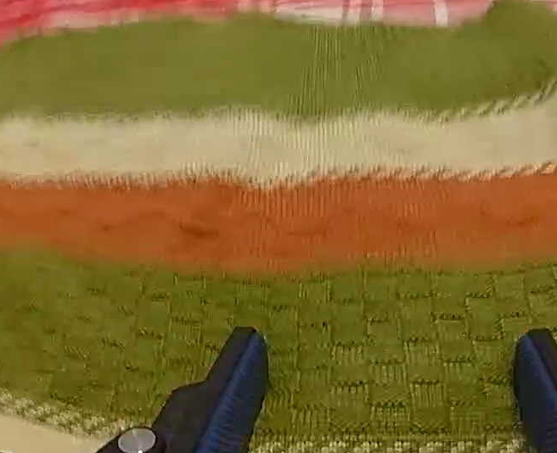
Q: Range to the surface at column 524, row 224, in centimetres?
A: Estimated at 13.1 centimetres.
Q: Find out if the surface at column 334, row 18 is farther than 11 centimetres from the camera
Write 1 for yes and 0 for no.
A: 1
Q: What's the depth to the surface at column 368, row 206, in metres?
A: 0.146 metres, roughly.
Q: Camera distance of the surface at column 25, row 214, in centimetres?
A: It's 15.8 centimetres away.
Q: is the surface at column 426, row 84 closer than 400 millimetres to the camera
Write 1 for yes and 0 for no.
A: 1
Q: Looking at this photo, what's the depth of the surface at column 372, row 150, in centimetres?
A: Somewhere near 16.3 centimetres.
